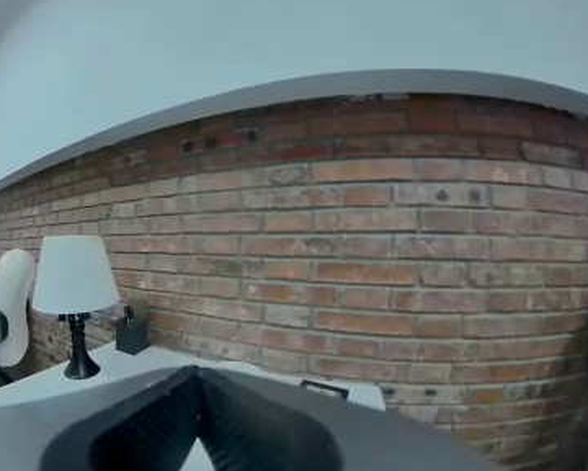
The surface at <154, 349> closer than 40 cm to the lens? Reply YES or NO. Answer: NO
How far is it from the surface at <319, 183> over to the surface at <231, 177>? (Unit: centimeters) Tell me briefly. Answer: Roughly 22.6 cm in a straight line.
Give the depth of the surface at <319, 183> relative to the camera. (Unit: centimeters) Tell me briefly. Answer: Maybe 60.7 cm.
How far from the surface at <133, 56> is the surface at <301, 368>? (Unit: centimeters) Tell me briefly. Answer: Roughly 98.8 cm in a straight line.
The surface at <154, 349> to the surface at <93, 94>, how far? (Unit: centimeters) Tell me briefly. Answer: That's roughly 84.9 cm.
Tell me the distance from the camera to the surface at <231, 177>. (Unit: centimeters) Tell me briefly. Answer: Close to 63.4 cm.
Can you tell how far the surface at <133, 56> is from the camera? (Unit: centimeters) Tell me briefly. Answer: Roughly 53.5 cm from the viewpoint.
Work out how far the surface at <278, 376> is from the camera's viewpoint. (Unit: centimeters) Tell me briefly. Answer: The surface at <278, 376> sits about 57.3 cm away.
